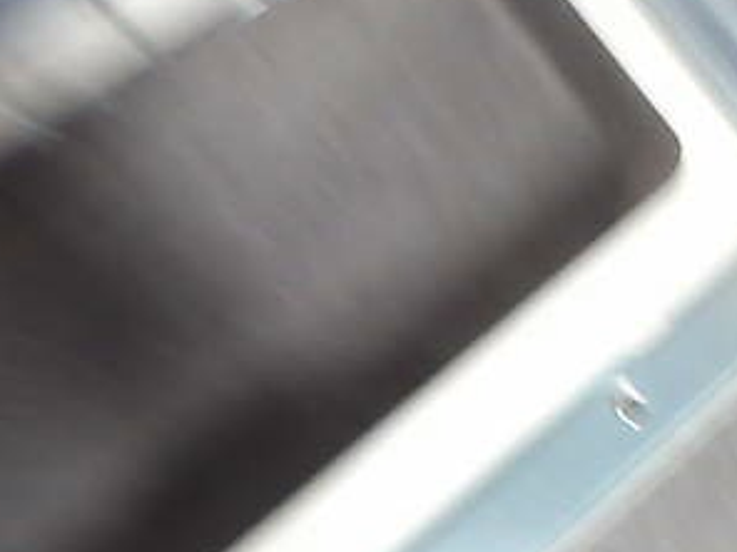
Question: From this vantage point, how far off is the spot at pixel (x=135, y=145)? No need to be exact.
Answer: It's 11 inches away.

Question: Camera-to-spot at pixel (x=524, y=436) range? No need to be exact.
Answer: Approximately 9 inches.

Question: What depth would a depth sensor at the camera report for the spot at pixel (x=608, y=287)? No need to be exact.
Answer: The spot at pixel (x=608, y=287) sits about 9 inches away.

Question: what depth is the spot at pixel (x=250, y=366) at
No need to be exact.
Answer: Its depth is about 10 inches.

Question: Quick one: depth of the spot at pixel (x=185, y=376)? No need to be exact.
Answer: Approximately 10 inches.

Question: What depth would a depth sensor at the camera report for the spot at pixel (x=516, y=55)? No need to be exact.
Answer: It's about 12 inches away.

Question: Is the spot at pixel (x=183, y=205) out past 17 inches from the camera? True or false?
Answer: False

